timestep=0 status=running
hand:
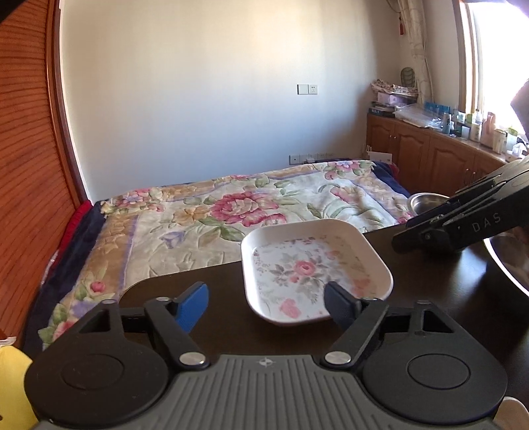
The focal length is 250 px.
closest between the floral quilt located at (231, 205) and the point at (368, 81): the floral quilt located at (231, 205)
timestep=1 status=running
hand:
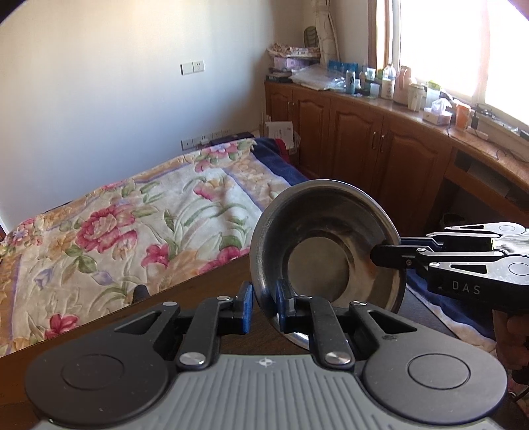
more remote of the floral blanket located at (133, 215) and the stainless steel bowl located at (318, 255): the floral blanket
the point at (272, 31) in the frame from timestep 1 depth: 149.8 centimetres
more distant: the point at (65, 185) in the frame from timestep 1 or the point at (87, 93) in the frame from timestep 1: the point at (65, 185) in the frame from timestep 1
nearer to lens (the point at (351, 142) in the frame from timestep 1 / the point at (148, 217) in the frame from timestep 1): the point at (148, 217) in the frame from timestep 1
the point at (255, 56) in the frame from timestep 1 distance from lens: 158.4 centimetres
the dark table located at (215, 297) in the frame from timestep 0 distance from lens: 24.2 centimetres
